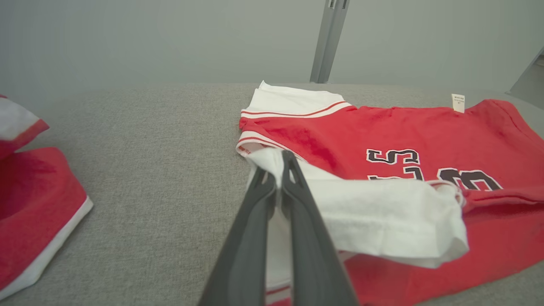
Estimate the distance from the camera to pixel (x=421, y=88).
44.0 cm.

Not the pixel distance, the real one: how far is pixel (x=421, y=88) from pixel (x=429, y=176)?
31.8 cm.

Is pixel (x=142, y=194) nearer to the point the photo was taken from than pixel (x=155, y=249)?
Nope.

Estimate how far pixel (x=230, y=26) lies from pixel (x=142, y=194) in the physical scene.
54.5 cm.

Give me the depth of pixel (x=230, y=26).
57.1 cm.

Distance of pixel (x=87, y=251) from the lens?
14.1 cm.

Quick sanity check: pixel (x=429, y=176) more than 9 cm out from the camera?
Yep.

Distance from camera to pixel (x=83, y=247): does it exceed 9 cm?
Yep.

